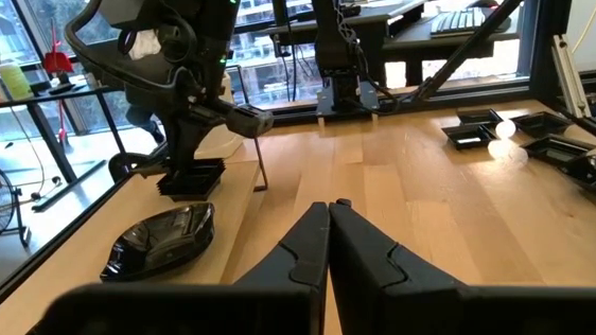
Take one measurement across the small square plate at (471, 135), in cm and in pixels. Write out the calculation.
True size ≈ 6.9 cm
Opposite edges: (449, 139), (493, 133)
Size in the image = √((493 - 449)² + (139 - 133)²) = 44 px
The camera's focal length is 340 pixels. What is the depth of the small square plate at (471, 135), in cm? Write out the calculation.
Distance = focal length × true size / size in the image = 340 × 6.9 / 44 = 53.3 cm
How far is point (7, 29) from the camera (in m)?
3.29
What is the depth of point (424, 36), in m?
1.05
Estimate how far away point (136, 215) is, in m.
0.43
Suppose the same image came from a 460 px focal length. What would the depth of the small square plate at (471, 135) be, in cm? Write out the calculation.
Distance = focal length × true size / size in the image = 460 × 6.9 / 44 = 72.1 cm
